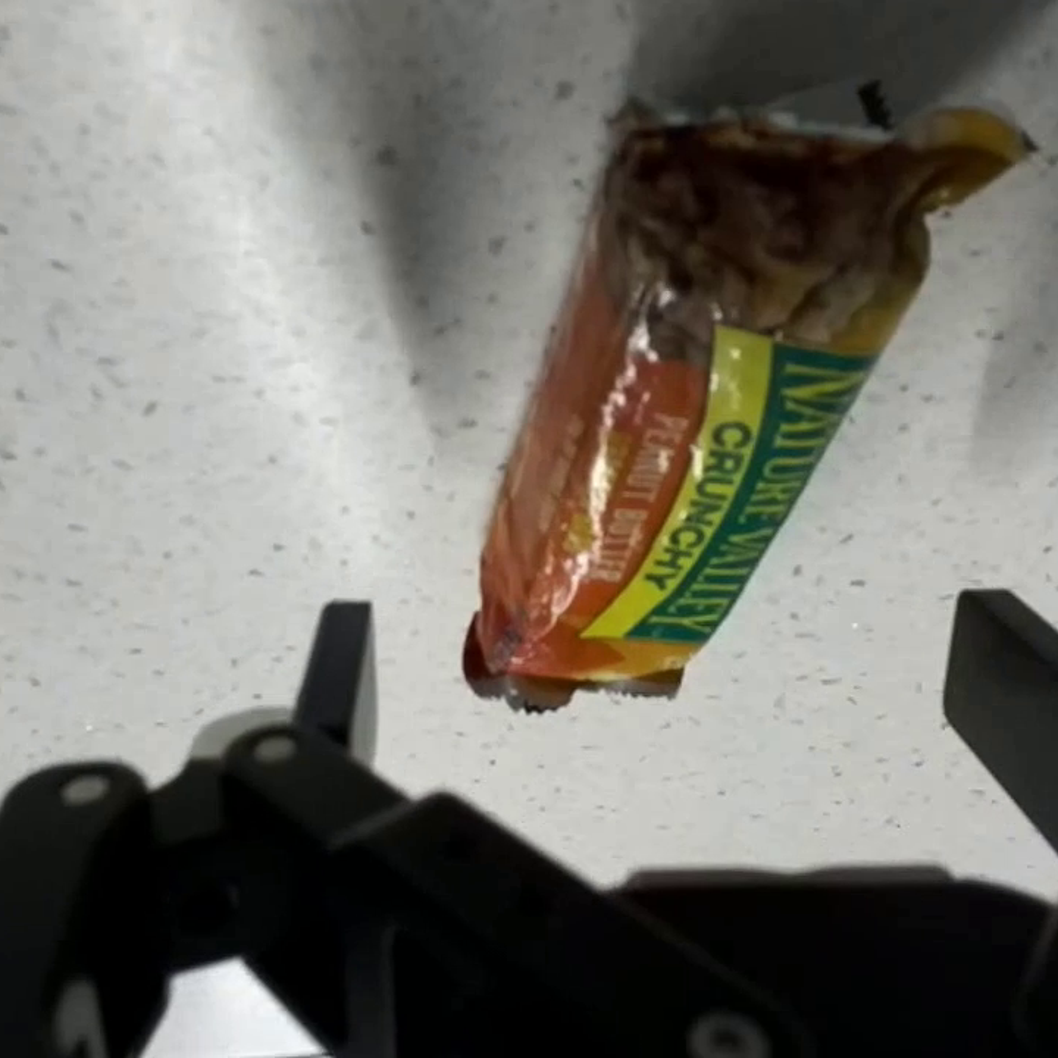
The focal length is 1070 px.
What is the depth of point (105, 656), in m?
0.23
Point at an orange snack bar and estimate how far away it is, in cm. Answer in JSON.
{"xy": [754, 244], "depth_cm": 13.2}
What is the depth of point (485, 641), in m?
0.20
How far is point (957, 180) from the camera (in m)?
0.13
